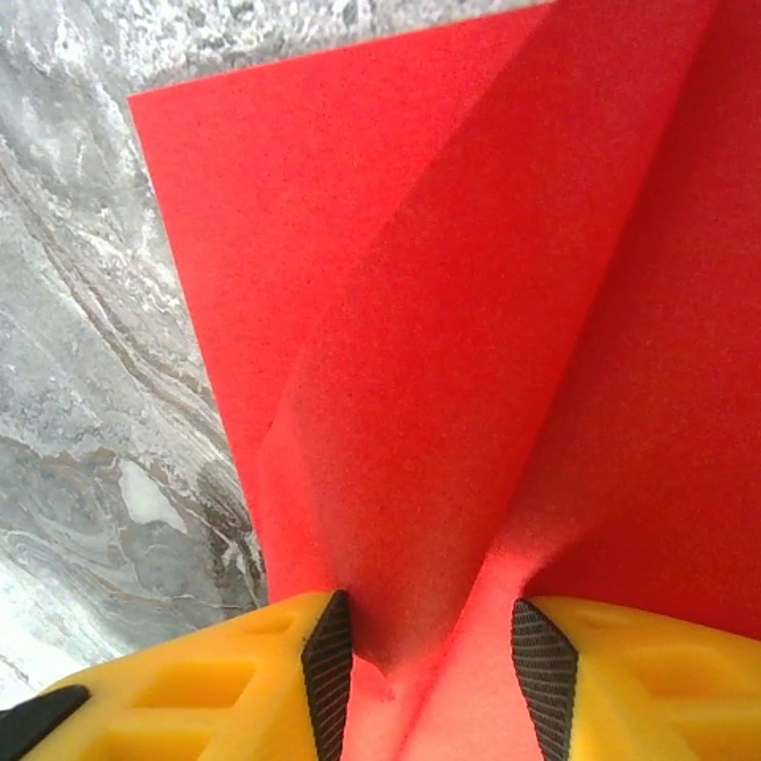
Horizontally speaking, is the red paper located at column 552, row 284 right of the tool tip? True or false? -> true
